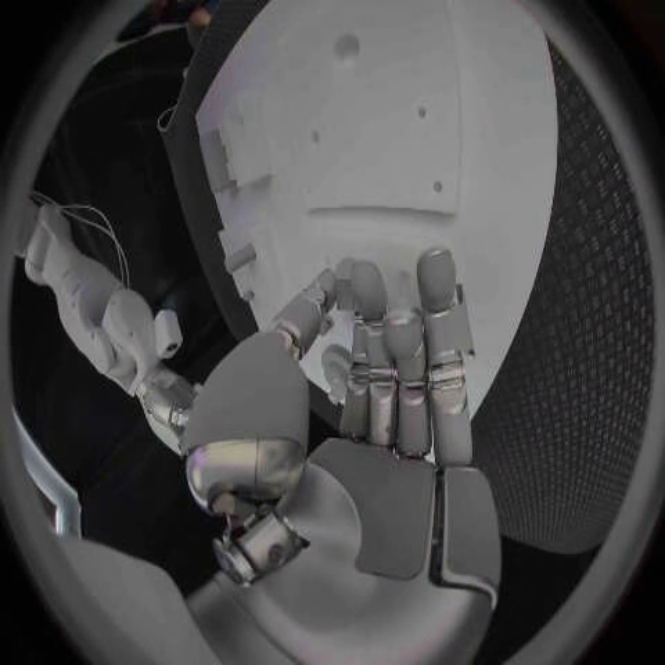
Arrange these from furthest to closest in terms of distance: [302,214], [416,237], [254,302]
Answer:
[254,302]
[302,214]
[416,237]

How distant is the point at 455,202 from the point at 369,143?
54 millimetres

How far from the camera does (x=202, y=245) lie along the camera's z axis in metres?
0.375

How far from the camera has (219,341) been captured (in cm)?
123.9

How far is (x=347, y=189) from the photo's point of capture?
0.357 feet

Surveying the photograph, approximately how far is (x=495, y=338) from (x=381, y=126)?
0.121 metres

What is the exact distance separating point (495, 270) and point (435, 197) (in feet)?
0.153

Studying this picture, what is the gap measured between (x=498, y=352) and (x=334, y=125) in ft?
0.514

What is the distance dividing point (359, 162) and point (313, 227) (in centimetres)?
6.2

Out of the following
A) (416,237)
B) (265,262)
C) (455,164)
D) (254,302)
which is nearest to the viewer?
(455,164)

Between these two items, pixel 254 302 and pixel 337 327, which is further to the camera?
pixel 254 302

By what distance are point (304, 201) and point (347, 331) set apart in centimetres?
10.3

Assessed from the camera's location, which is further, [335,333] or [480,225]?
[335,333]

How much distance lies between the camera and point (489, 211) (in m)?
0.069

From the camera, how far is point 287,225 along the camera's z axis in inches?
6.51

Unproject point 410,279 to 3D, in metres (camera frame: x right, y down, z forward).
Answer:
(0.047, -0.027, 0.111)

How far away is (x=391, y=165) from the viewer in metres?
0.085

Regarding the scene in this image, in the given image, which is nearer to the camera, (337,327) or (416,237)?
(416,237)

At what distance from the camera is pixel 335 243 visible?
13.9 centimetres

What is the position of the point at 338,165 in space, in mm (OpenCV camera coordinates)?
(2, -87, 103)

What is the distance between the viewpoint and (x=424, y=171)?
77 mm

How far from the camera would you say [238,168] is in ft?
0.478

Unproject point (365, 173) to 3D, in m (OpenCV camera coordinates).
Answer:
(0.018, -0.077, 0.097)
